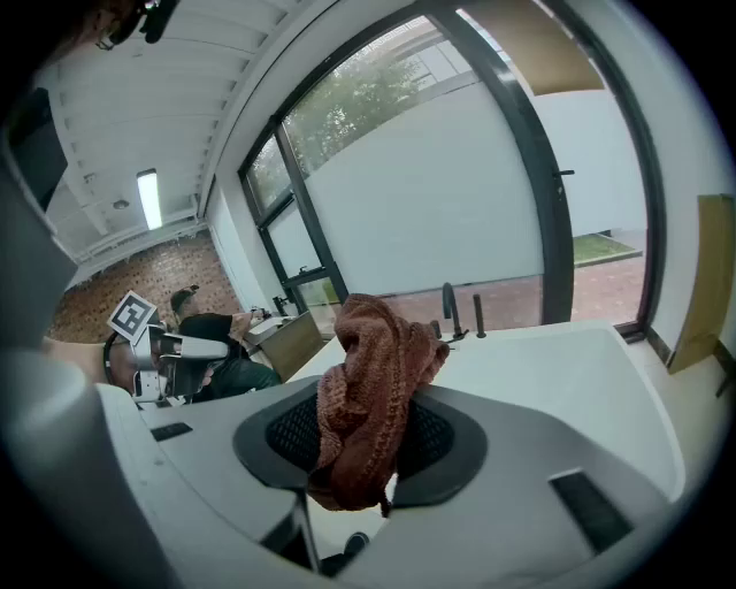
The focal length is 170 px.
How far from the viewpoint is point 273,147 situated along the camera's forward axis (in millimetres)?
1221

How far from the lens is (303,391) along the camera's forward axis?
79 mm

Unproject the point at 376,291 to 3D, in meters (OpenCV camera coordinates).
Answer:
(0.063, -0.021, 1.410)

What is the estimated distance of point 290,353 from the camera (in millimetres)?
1108

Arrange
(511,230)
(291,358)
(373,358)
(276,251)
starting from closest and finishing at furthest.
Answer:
(373,358)
(511,230)
(291,358)
(276,251)

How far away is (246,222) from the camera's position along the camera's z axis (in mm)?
1617

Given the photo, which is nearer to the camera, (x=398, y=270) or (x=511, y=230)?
(x=511, y=230)

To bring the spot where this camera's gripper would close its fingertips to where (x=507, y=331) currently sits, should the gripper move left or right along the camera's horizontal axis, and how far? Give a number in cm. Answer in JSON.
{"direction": "right", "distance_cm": 57.3}

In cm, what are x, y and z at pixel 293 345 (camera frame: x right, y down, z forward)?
(-52.8, 36.3, 113.9)

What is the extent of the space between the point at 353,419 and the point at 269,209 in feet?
6.412

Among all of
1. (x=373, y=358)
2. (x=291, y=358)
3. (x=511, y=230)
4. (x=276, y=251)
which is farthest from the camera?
(x=276, y=251)

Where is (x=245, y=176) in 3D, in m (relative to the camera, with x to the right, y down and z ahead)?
(-1.407, -1.342, 1.504)

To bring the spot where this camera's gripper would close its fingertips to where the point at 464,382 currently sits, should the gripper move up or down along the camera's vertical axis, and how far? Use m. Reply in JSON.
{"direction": "down", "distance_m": 0.368}

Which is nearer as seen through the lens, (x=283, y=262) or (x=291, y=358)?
(x=291, y=358)

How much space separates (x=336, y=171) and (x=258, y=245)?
121.7 centimetres

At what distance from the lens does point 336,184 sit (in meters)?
1.155

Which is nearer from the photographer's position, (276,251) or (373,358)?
(373,358)

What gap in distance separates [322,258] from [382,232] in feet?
1.877

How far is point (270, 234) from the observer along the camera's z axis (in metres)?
1.697

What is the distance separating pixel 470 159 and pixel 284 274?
1.955m

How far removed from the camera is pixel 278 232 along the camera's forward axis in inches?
64.02

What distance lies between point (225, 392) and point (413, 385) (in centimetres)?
138.6

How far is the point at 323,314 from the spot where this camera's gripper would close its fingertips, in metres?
1.868

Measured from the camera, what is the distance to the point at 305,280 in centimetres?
169.2

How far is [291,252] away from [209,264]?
5.441ft

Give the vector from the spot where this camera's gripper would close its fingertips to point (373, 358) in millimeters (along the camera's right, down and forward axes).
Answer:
(9, -21, -23)

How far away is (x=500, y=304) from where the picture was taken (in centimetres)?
98.3
